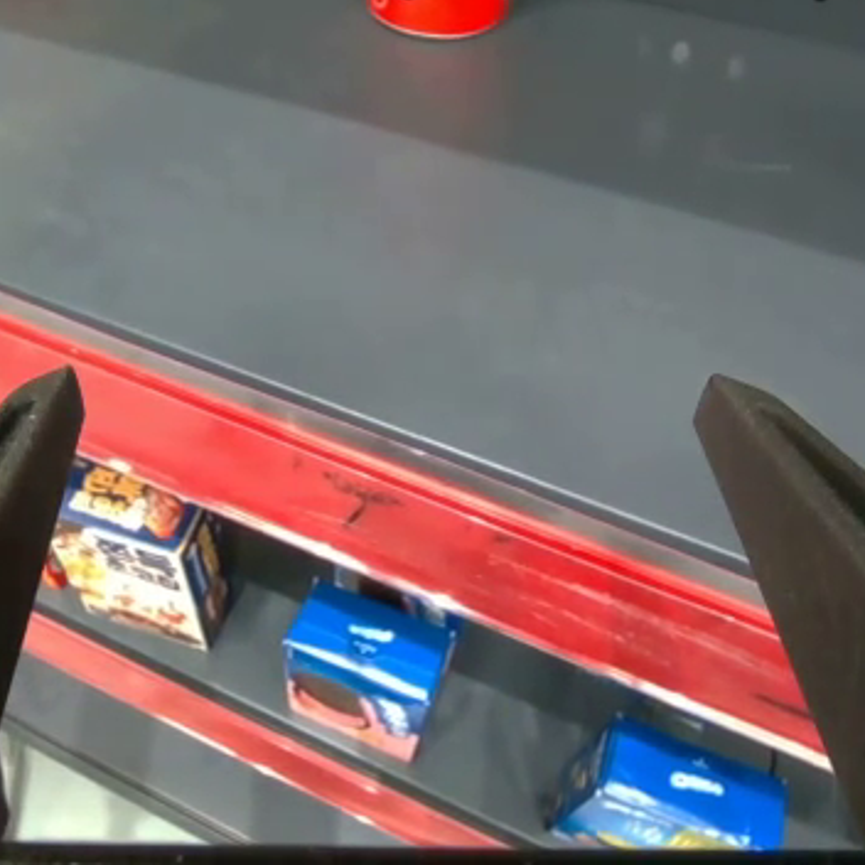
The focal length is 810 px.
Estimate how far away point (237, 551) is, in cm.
62.4
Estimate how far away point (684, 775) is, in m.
0.423
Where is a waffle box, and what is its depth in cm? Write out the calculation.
Location: (654, 794)
Edges: (567, 778), (784, 796)
Apparent size = sqrt((784 - 567)**2 + (796 - 778)**2) = 218 px
Actual size ~ 11.9 cm
Depth = focal length * actual size / apparent size = 810 * 11.9 / 218 = 44.2 cm
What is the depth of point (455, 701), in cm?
57.1
